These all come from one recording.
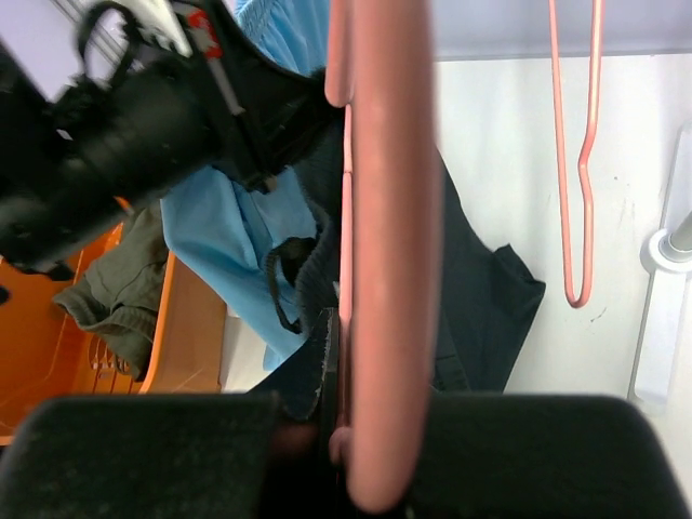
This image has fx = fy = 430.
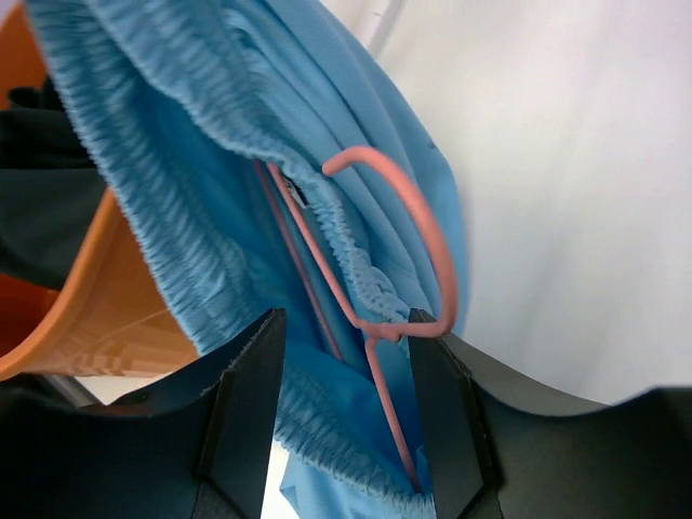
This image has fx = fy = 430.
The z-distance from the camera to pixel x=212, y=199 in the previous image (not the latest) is 30.2 centimetres.
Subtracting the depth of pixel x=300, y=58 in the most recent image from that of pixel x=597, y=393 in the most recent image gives 10.5 centimetres.
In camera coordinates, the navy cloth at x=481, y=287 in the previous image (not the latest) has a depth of 52.0 centimetres.
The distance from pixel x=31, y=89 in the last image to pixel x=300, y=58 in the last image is 39.2 centimetres.
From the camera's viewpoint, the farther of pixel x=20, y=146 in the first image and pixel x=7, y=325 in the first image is pixel x=7, y=325 in the first image.
